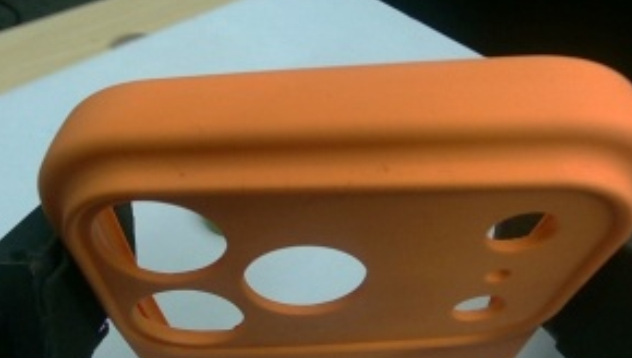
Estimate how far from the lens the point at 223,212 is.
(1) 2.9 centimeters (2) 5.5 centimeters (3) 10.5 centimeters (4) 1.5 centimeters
2
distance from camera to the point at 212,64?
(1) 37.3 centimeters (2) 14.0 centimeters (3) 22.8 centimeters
1
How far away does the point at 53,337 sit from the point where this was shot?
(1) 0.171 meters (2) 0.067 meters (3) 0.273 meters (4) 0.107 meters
2
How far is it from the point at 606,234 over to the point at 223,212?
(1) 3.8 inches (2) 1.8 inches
2
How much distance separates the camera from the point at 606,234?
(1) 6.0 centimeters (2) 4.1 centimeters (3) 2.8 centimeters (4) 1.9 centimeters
1
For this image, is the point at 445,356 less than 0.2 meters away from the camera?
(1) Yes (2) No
1
